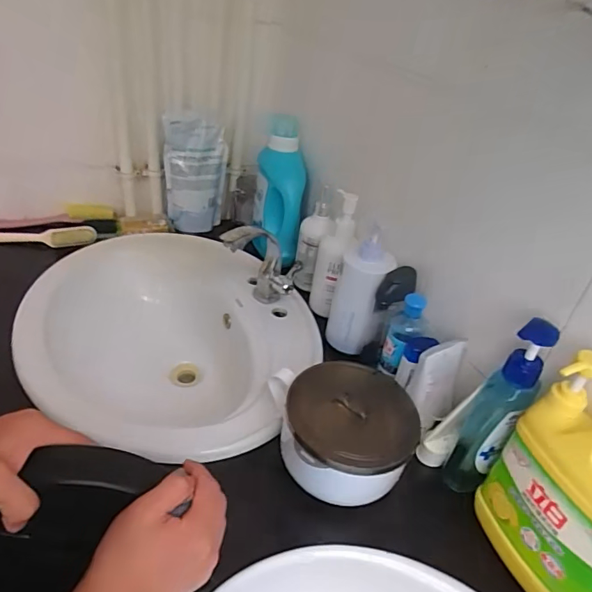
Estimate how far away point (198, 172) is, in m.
0.962
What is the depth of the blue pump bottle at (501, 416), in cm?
53.2
